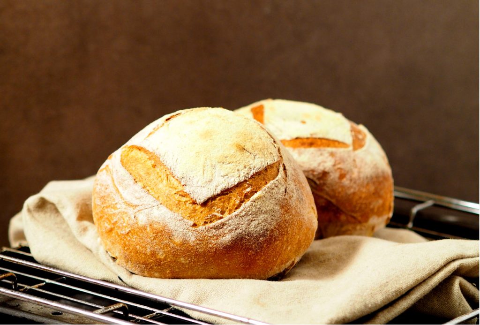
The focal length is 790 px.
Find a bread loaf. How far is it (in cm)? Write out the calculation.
Position in the image: (203, 200)
Edge pixels: (94, 192), (315, 207)
Apparent size = sqrt((315 - 94)^2 + (207 - 192)^2) = 222 px
Real size ≈ 19.5 cm
Depth = focal length * real size / apparent size = 790 * 19.5 / 222 = 69.4 cm
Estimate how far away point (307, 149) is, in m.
0.82
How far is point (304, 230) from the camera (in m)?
0.73
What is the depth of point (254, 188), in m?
0.70
